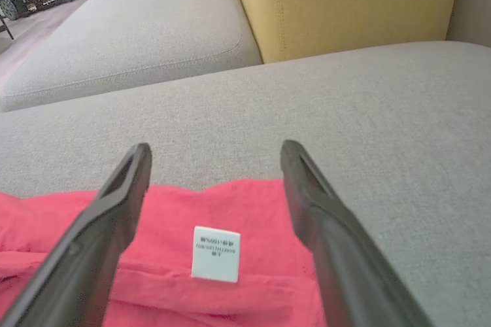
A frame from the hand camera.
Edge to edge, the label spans 1.0 in.
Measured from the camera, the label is 7.0 in away.
